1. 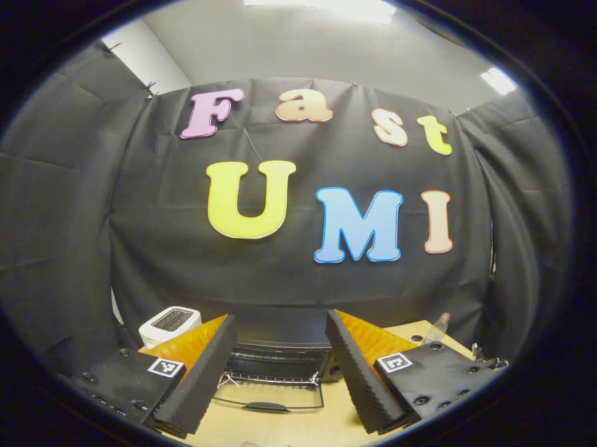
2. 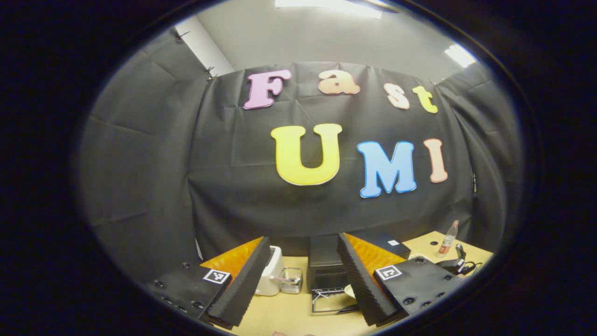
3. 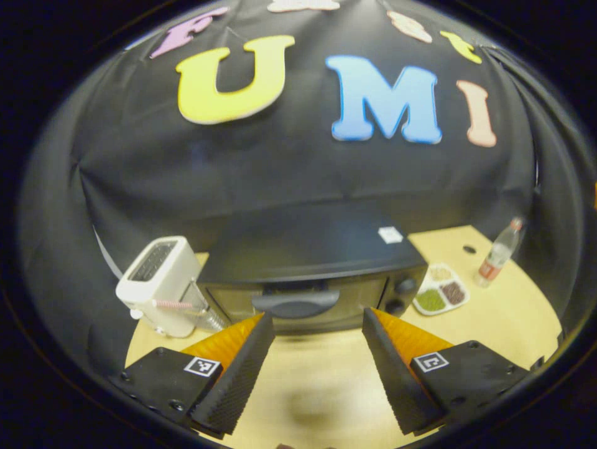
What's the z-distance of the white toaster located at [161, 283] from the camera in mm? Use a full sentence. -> The white toaster located at [161, 283] is at a depth of 301 mm.
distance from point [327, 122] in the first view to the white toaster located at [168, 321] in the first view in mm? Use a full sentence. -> The distance separating point [327, 122] in the first view and the white toaster located at [168, 321] in the first view is roughly 1052 mm.
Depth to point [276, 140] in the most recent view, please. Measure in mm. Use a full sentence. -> The z-distance from the camera to point [276, 140] in the most recent view is 501 mm.
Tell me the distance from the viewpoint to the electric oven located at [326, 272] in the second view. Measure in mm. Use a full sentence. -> The distance from the camera to the electric oven located at [326, 272] in the second view comes out to 376 mm.
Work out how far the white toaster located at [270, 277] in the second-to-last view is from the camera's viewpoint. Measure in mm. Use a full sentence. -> The depth of the white toaster located at [270, 277] in the second-to-last view is 340 mm.
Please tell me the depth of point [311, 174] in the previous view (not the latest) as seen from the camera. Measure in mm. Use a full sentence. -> The distance from the camera to point [311, 174] in the previous view (not the latest) comes out to 703 mm.
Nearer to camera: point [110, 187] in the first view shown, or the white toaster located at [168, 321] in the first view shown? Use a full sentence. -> Of point [110, 187] in the first view shown and the white toaster located at [168, 321] in the first view shown, nearest the camera position is the white toaster located at [168, 321] in the first view shown.
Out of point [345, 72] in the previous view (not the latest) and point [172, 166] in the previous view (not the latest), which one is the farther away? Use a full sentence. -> Between point [345, 72] in the previous view (not the latest) and point [172, 166] in the previous view (not the latest), the greater distance from the camera belongs to point [345, 72] in the previous view (not the latest).
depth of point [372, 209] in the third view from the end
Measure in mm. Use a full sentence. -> The distance between the lens and point [372, 209] in the third view from the end is 751 mm.
